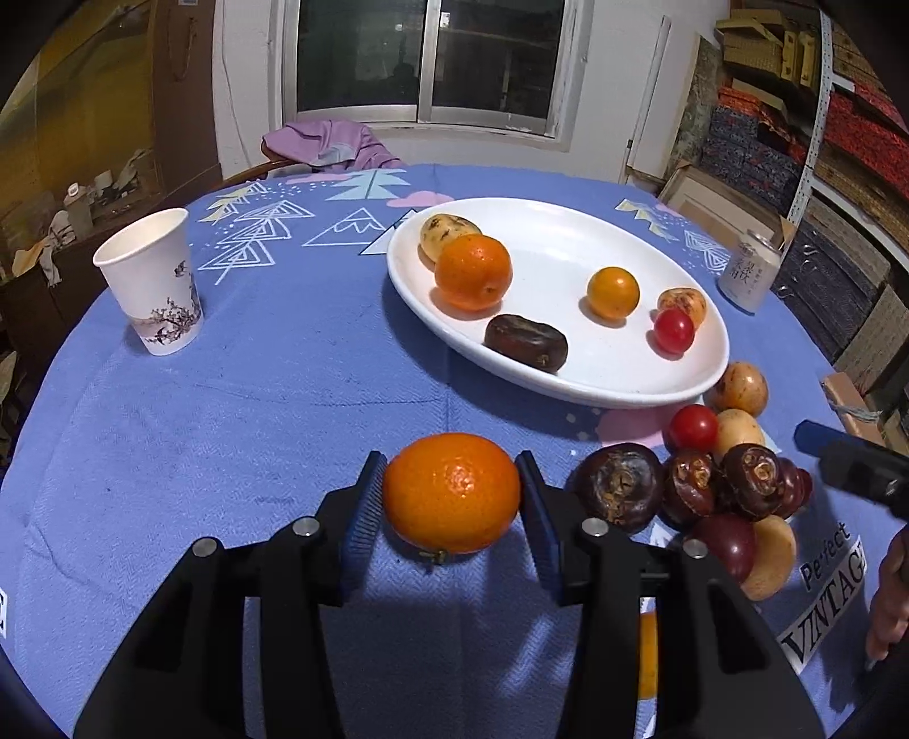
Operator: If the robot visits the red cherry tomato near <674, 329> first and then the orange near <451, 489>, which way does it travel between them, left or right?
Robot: left
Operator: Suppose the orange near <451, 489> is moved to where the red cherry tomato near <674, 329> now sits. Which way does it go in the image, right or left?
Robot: right
